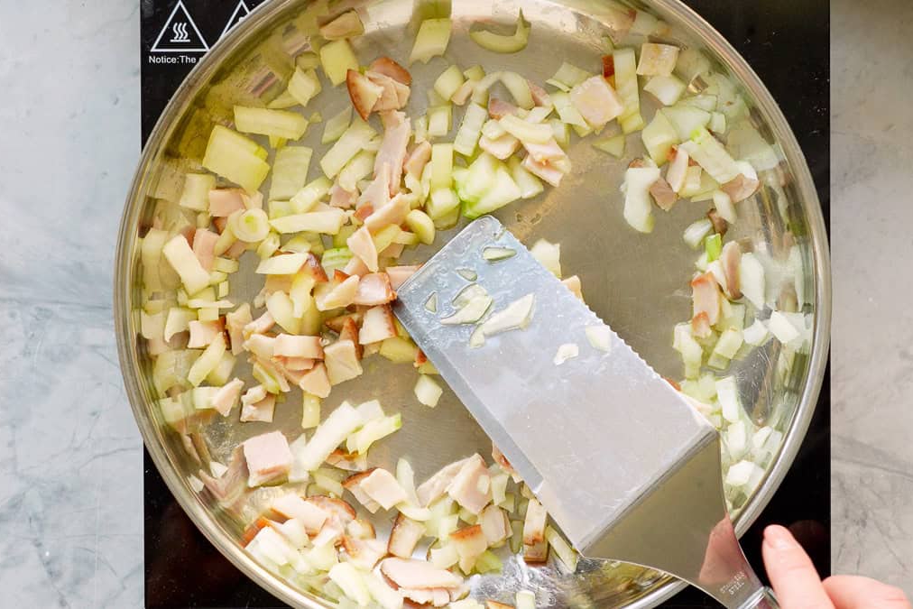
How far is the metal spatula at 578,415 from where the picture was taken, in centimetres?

It's roughly 50.3 centimetres from the lens.

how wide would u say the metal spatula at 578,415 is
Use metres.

Best guess: 0.063 metres.

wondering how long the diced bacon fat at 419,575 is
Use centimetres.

About 3.2 centimetres, I think.

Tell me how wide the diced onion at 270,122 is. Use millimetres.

Approximately 10 millimetres.

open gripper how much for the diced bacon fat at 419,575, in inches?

Maybe 0.4 inches.

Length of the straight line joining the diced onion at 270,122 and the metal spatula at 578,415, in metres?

About 0.169 metres apart.

